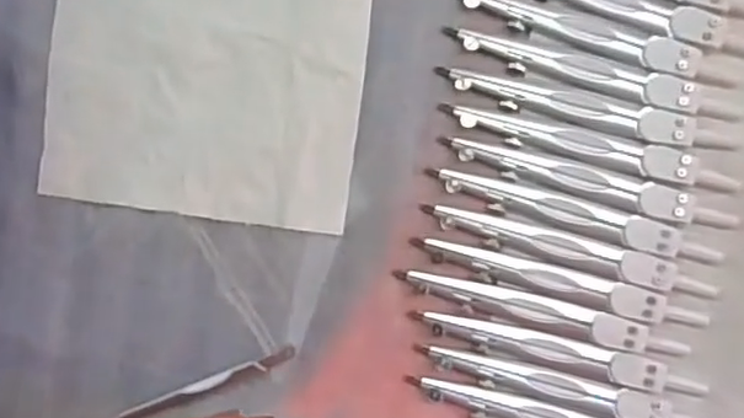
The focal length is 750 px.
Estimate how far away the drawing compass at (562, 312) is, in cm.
33.8
